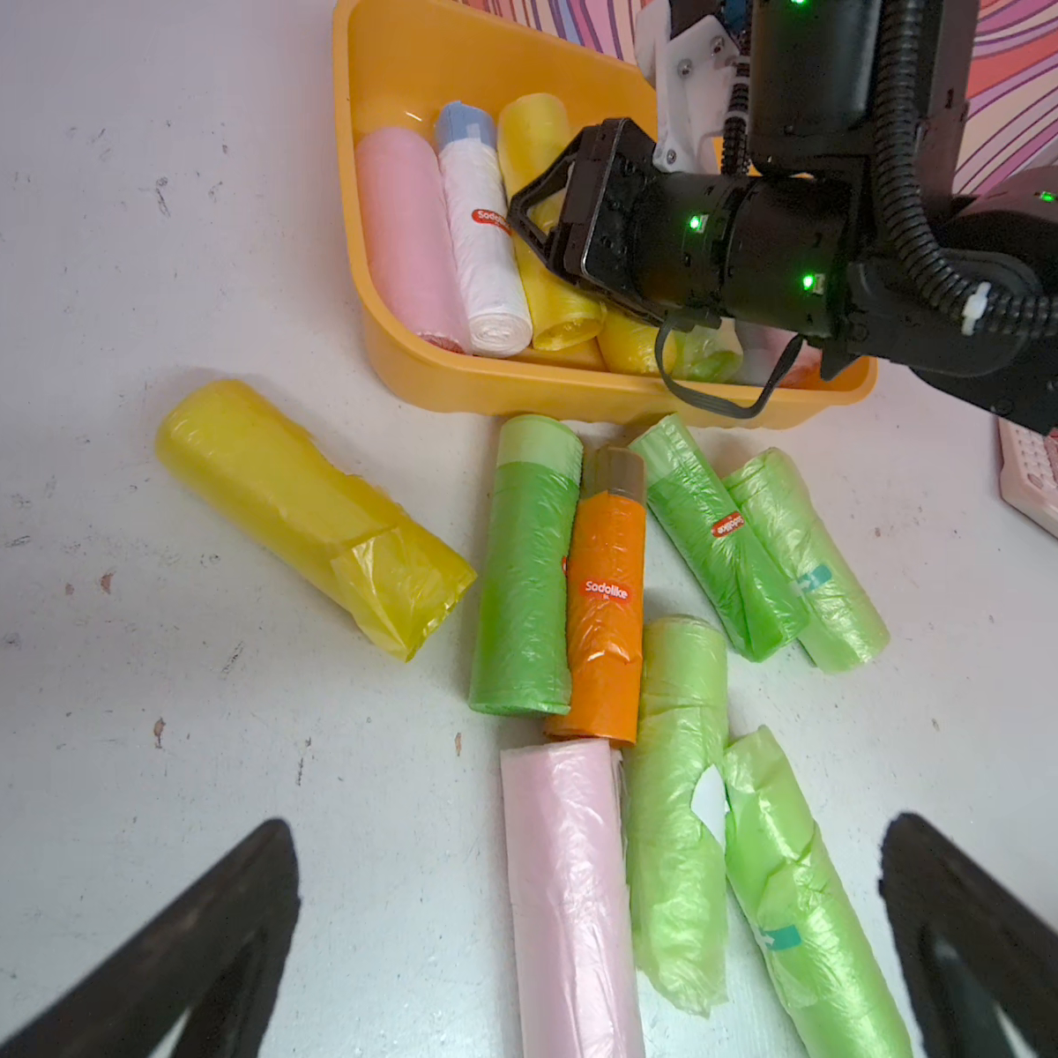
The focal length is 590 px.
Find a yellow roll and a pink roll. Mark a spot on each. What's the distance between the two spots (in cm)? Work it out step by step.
Yellow roll: pixel (536, 119), depth ≈ 36.7 cm
Pink roll: pixel (577, 982), depth ≈ 23.1 cm
Gap across the image ≈ 40.3 cm
Depth gap = 36.7 − 23.1 = 13.6 cm
Total distance = √(gap across the image² + depth gap²) = √(40.3² + 13.6²) = 42.5 cm
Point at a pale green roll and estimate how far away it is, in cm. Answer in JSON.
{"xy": [677, 865], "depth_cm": 26.1}
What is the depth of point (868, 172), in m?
0.210
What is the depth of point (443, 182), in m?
0.356
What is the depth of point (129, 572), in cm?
25.3
